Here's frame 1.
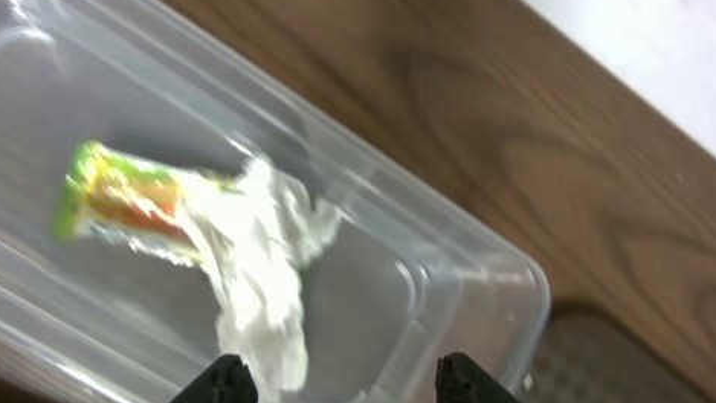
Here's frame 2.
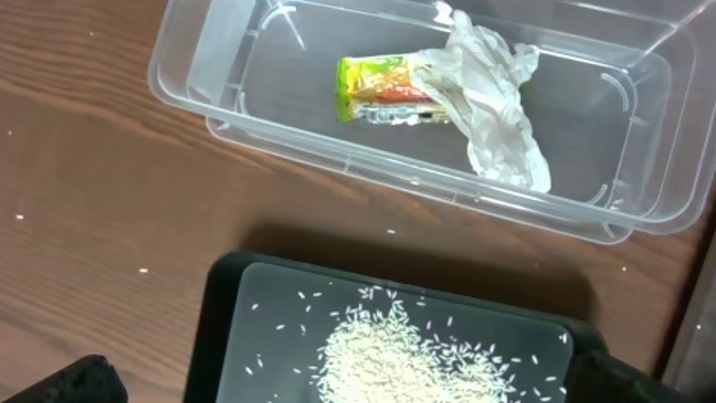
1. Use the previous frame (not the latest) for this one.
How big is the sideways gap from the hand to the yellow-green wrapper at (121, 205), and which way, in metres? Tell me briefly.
Close to 0.112 meters left.
